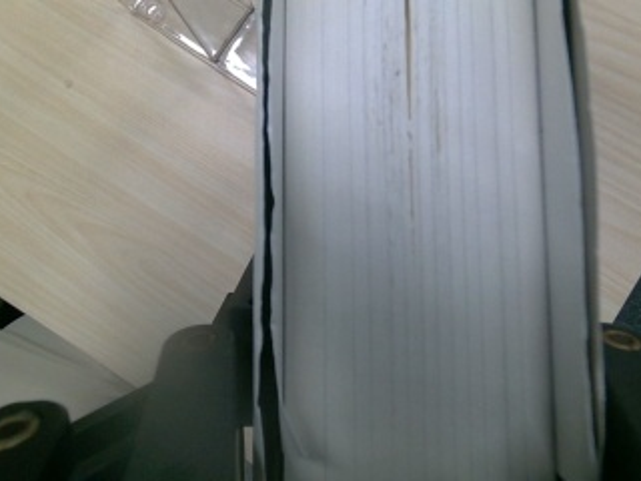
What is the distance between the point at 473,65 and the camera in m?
0.07

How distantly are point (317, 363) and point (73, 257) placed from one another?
0.976ft

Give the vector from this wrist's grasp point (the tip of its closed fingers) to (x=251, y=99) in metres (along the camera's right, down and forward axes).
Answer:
(-0.061, -0.102, 0.186)

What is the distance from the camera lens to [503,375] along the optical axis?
0.06 meters

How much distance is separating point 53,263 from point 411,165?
0.32 metres

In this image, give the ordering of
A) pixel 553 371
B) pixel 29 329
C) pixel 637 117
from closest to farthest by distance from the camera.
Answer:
pixel 553 371 < pixel 637 117 < pixel 29 329

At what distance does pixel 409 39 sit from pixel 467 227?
3.0 cm

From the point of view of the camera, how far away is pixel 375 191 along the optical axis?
0.07 m

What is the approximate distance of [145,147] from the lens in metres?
0.30

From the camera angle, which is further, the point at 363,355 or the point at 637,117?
the point at 637,117

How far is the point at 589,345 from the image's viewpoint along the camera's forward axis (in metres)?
0.06

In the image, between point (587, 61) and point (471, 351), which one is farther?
point (587, 61)

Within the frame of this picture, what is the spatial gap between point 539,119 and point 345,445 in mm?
57

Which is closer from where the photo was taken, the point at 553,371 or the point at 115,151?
the point at 553,371

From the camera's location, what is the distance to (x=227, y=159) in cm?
29.8

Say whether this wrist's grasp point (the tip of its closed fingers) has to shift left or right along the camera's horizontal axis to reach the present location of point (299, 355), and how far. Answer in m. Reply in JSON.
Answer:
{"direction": "left", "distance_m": 0.018}

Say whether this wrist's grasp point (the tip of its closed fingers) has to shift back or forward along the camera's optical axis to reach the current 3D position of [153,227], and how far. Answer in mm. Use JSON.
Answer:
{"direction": "forward", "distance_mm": 191}

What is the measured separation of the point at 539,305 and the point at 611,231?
0.848ft

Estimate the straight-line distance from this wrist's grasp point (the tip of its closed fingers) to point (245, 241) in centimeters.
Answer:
19.5

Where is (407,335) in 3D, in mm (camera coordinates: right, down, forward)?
(13, 14, 64)

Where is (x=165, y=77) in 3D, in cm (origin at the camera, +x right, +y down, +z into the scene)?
(-10.6, -11.2, 30.4)

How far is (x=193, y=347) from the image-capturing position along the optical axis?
0.08 meters

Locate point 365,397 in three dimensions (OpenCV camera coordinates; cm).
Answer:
(0.7, 2.3, 6.4)

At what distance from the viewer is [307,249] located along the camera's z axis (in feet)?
0.22

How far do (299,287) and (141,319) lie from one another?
269mm

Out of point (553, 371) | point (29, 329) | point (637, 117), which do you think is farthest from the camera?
point (29, 329)

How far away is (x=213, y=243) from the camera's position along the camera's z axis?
29.8 centimetres
